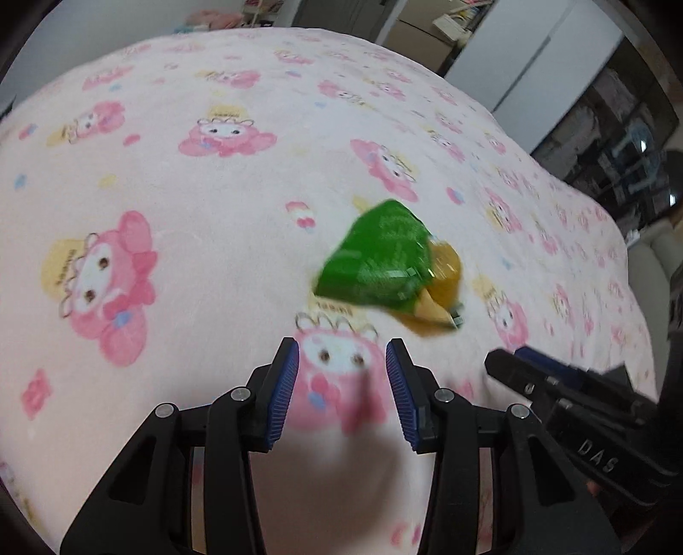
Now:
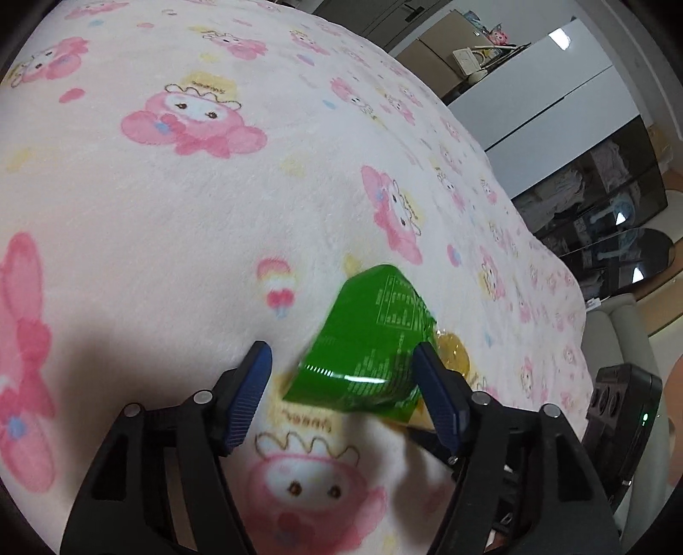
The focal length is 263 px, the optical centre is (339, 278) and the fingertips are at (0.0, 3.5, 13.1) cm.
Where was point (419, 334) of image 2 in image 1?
[413, 242]
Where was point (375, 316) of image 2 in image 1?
[378, 234]
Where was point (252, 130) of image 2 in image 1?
[265, 135]
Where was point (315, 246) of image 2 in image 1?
[325, 192]
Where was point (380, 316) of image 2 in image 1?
[382, 234]
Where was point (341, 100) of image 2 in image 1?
[330, 98]
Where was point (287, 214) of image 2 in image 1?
[300, 177]
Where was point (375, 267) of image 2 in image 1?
[378, 203]
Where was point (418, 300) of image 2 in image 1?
[413, 219]
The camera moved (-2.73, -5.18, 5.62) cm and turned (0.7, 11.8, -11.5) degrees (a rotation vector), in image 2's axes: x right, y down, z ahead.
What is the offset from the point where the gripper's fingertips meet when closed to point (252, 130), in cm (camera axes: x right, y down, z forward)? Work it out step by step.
Same point in image 1: (265, 135)
Lens distortion: too large to triangulate
Depth by eye: about 13.5 cm
Right of the camera: about -5.3 cm
Down from the camera: about -9.0 cm
From the fingertips = (right, down, depth) - fingertips = (-5.3, -9.0, 13.5) - (0.0, 3.5, 13.1) = (-5.3, -12.5, 0.4) cm
Between the fingers? no
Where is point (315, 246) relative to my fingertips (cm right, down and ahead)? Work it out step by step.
Same point in image 1: (325, 192)
Lens distortion: too large to triangulate
Depth by eye: about 13.5 cm
Right of the camera = (x - centre x) * depth / focal length = (315 - 339) * 13.5 / 263 = -1.2 cm
Down from the camera = (y - centre y) * depth / focal length = (246 - 278) * 13.5 / 263 = -1.6 cm
From the fingertips = (right, down, depth) - fingertips = (-1.2, -1.6, 13.5) - (0.0, 3.5, 13.1) = (-1.2, -5.1, 0.4) cm
Between the fingers? no
